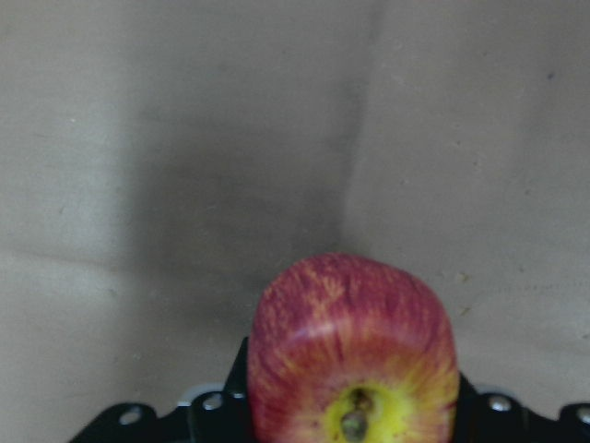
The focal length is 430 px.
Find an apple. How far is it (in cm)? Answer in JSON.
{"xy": [353, 357], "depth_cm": 10.5}
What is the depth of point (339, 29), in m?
0.146
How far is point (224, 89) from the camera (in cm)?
15.4
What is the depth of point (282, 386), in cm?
10.6
